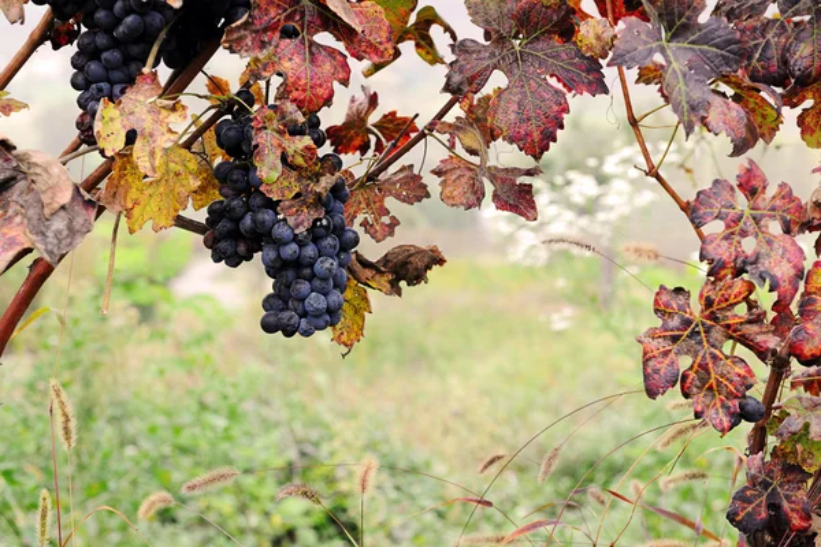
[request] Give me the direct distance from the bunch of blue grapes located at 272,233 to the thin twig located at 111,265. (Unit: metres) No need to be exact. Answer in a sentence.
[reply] The Euclidean distance from the bunch of blue grapes located at 272,233 to the thin twig located at 111,265 measures 0.11 m.
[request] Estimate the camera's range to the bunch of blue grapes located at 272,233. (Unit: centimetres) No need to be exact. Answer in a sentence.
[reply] The camera is separated from the bunch of blue grapes located at 272,233 by 86 cm.
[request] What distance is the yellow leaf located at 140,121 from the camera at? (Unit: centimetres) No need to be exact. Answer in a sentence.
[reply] The yellow leaf located at 140,121 sits 81 cm from the camera.
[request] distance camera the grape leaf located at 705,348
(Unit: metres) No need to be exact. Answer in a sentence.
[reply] From the lens, the grape leaf located at 705,348 is about 0.89 m away.
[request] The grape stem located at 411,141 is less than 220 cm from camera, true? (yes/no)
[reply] Yes
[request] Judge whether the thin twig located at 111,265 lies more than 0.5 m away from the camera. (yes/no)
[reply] Yes
